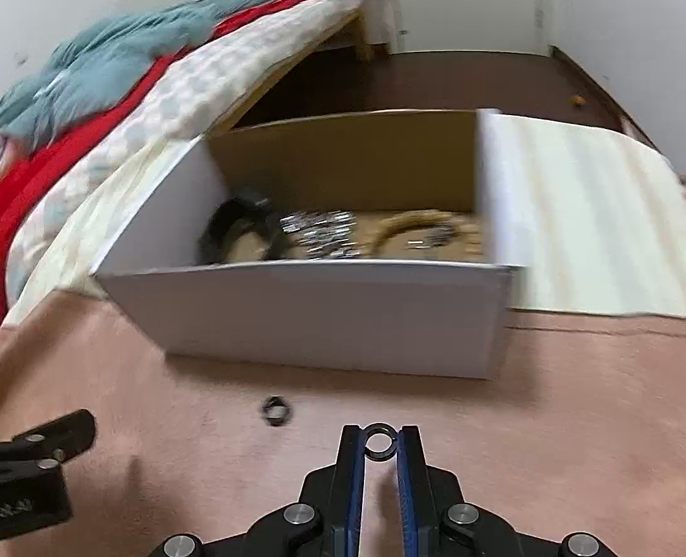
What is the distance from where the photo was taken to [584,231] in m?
0.206

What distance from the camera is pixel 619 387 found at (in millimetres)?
138

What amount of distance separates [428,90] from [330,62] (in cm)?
82.9

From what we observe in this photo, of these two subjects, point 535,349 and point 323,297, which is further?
point 535,349

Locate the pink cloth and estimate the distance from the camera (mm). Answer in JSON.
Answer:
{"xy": [572, 426], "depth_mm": 133}

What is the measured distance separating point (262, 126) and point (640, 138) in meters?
0.834

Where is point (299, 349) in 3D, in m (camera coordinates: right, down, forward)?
(-0.019, 0.031, 0.168)

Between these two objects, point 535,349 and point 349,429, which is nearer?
point 349,429

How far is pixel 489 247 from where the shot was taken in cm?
18.0

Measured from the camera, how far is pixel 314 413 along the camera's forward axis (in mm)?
164

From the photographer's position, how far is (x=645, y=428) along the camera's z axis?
12.2 cm

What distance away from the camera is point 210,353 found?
0.626 feet

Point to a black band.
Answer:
[231,224]

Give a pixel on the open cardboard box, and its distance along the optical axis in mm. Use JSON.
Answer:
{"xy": [318, 313], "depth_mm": 144}

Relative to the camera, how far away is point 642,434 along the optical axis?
121 mm

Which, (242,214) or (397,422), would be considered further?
(242,214)

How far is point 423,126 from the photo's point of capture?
0.199m

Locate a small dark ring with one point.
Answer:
[380, 441]

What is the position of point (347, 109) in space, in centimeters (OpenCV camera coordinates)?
(0.7, -69.9, 149.7)

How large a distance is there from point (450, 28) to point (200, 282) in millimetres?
2310
